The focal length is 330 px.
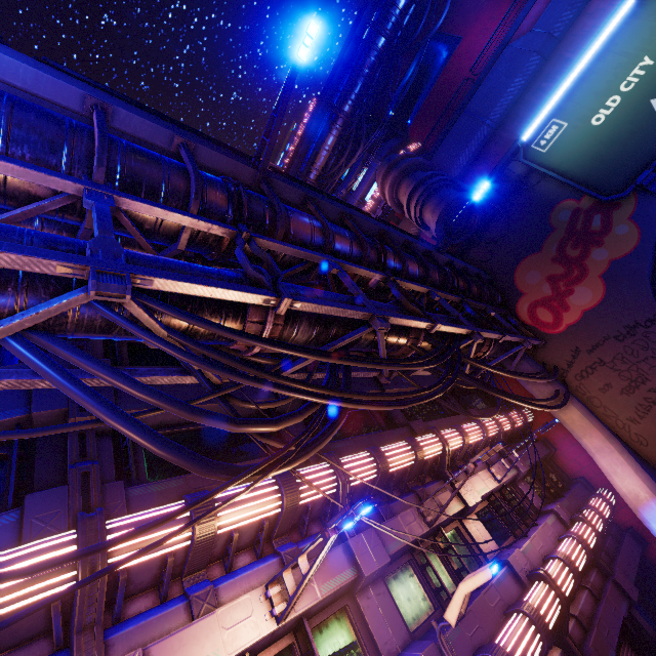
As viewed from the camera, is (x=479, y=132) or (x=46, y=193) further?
(x=479, y=132)

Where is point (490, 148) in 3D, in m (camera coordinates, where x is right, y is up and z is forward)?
(10.49, 11.61, 21.17)

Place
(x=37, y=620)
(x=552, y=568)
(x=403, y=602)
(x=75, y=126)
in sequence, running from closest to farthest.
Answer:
(x=37, y=620), (x=75, y=126), (x=403, y=602), (x=552, y=568)

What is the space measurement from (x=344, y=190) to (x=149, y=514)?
127ft

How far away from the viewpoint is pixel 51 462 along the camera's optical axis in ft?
19.3

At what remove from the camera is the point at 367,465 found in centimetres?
877

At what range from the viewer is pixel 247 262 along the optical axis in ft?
19.3

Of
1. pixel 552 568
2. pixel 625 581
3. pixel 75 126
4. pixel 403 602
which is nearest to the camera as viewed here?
pixel 75 126

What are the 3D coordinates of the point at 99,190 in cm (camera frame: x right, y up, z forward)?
(-356, 215, 511)

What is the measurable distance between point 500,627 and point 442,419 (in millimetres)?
6885

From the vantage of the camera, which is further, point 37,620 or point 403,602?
point 403,602

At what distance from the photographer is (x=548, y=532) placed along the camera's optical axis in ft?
38.2

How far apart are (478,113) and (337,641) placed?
88.0 feet

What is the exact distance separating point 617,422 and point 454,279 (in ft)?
31.1

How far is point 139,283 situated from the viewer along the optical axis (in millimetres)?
4141

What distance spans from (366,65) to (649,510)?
41846 mm

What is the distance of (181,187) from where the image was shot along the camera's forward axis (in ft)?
20.6

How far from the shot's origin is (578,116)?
15539 mm

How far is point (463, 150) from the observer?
21.9 metres

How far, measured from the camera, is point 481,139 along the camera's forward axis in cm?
2138

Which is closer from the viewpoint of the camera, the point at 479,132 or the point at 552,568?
the point at 552,568

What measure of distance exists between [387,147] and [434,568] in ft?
132

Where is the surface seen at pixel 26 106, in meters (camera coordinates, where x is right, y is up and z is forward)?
(-4.53, 3.33, 4.92)
